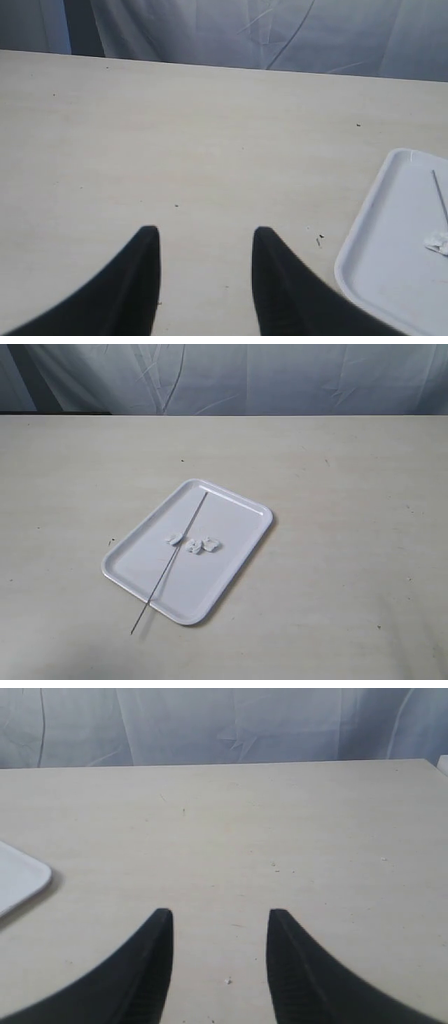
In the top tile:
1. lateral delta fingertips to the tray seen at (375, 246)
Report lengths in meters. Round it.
Right by 0.15 m.
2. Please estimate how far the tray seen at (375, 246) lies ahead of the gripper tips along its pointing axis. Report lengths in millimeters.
~172 mm.
